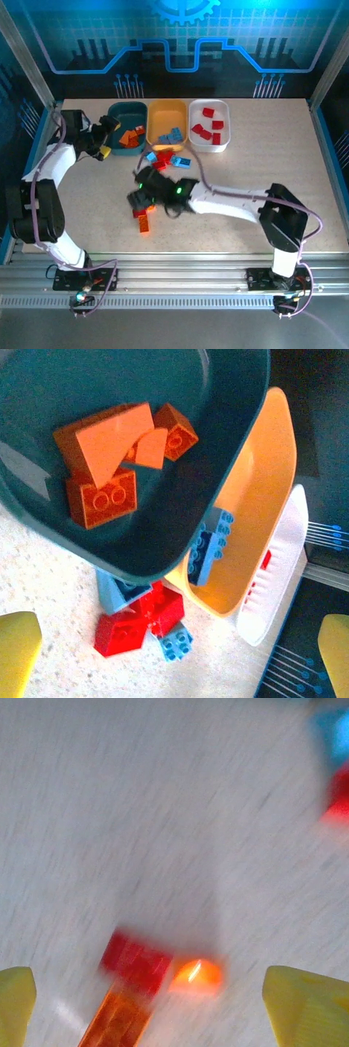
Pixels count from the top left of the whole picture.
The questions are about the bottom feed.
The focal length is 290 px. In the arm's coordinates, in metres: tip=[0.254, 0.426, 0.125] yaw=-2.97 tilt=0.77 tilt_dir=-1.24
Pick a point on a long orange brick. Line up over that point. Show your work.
Long orange brick: at (118, 1021)
Going straight down, the gripper lands at: (171, 972)
Gap right in the picture: about -0.035 m
Gap up in the picture: about -0.030 m
Picture right, in the arm's axes = (cos(yaw), sin(yaw)) = (cos(-2.97), sin(-2.97)) = (-0.985, -0.171)
Picture up, in the arm's axes = (-sin(yaw), cos(yaw)) = (0.171, -0.985)
Move = gap right * picture right + gap up * picture up = -0.035 * (-0.985, -0.171) + (-0.030) * (0.171, -0.985) = (0.029, 0.036) m
New position = tip + move = (0.254, 0.426) + (0.029, 0.036) = (0.283, 0.462) m
Length of the move = sqrt(0.029^2 + 0.036^2) = 0.046 m
Lined up already (within 0.02 m)? 0.046 >= 0.02, so no
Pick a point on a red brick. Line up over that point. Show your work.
Red brick: at (136, 961)
Going straight down, the gripper lands at: (171, 972)
Gap right in the picture: about -0.023 m
Gap up in the picture: about 0.007 m
Picture right, in the arm's axes = (cos(yaw), sin(yaw)) = (cos(-2.97), sin(-2.97)) = (-0.985, -0.171)
Picture up, in the arm's axes = (-sin(yaw), cos(yaw)) = (0.171, -0.985)
Move = gap right * picture right + gap up * picture up = -0.023 * (-0.985, -0.171) + 0.007 * (0.171, -0.985) = (0.024, -0.003) m
New position = tip + move = (0.254, 0.426) + (0.024, -0.003) = (0.278, 0.423) m
Length of the move = sqrt(0.024^2 + (-0.003)^2) = 0.024 m
Lined up already (within 0.02 m)? 0.024 >= 0.02, so no
